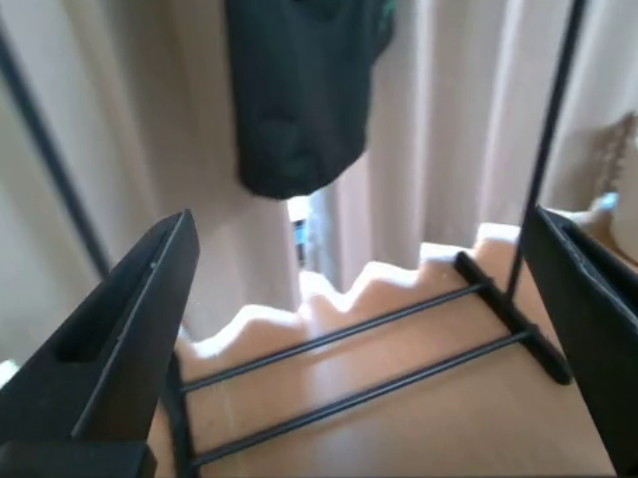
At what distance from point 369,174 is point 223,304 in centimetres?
44.2

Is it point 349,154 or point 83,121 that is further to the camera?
point 83,121

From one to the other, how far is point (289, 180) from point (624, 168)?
1.053 meters

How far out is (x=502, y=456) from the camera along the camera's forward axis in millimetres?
809

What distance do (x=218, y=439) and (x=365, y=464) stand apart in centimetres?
28.4

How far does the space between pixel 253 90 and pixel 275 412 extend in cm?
71.8

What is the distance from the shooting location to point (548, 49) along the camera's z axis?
0.969 metres

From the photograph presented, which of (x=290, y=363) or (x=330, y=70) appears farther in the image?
(x=290, y=363)

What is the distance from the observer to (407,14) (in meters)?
0.783

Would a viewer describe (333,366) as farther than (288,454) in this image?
Yes

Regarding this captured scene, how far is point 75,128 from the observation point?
29.10 inches

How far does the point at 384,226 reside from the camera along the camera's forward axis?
1.101 m

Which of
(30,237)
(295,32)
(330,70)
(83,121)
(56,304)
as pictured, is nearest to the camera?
(295,32)

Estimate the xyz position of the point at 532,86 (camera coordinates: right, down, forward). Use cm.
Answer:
(48.0, -34.5, 102.5)

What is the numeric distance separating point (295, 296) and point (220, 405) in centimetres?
28.5

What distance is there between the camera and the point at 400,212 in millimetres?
1056

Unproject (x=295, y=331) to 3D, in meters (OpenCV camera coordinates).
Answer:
(-0.056, 0.218, 1.085)

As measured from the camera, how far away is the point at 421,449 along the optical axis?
83.4cm

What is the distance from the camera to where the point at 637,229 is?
1.105 metres

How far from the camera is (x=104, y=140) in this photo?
765 mm

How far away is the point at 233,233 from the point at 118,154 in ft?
0.925

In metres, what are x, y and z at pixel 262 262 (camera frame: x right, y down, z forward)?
(-0.123, 0.052, 1.017)

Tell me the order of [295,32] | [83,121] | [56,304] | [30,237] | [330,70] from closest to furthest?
1. [295,32]
2. [330,70]
3. [83,121]
4. [30,237]
5. [56,304]
